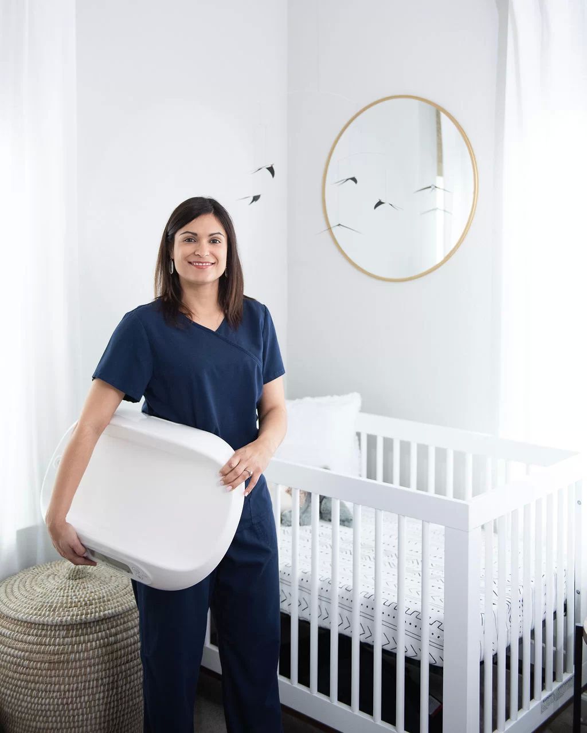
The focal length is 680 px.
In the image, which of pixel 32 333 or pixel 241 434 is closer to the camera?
pixel 241 434

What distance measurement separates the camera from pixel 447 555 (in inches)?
58.7

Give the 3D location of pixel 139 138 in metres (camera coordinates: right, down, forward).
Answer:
(-0.51, -0.75, 2.25)

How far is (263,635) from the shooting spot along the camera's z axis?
4.82ft

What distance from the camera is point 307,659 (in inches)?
78.3

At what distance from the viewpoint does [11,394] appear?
1.89 m

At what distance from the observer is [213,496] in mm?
1333

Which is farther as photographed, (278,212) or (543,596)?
(278,212)

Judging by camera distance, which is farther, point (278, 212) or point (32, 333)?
point (278, 212)

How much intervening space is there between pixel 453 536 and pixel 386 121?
162 centimetres

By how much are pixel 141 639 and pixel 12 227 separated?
3.71ft

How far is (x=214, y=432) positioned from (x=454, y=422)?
4.05ft

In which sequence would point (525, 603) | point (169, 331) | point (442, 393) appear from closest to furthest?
point (169, 331), point (525, 603), point (442, 393)

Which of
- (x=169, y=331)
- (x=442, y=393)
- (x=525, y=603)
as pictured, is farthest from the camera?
(x=442, y=393)

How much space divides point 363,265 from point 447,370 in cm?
52

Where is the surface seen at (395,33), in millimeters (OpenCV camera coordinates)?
(367, -1201, 2459)

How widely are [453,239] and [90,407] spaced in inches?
58.0

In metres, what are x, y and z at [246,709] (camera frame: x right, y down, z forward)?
(-0.10, 0.74, 1.48)

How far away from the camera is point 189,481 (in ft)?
4.46

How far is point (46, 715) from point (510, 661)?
1158 mm

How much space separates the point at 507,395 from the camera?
2139mm

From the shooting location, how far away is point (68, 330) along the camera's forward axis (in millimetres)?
1981

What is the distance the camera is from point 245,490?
1404 millimetres
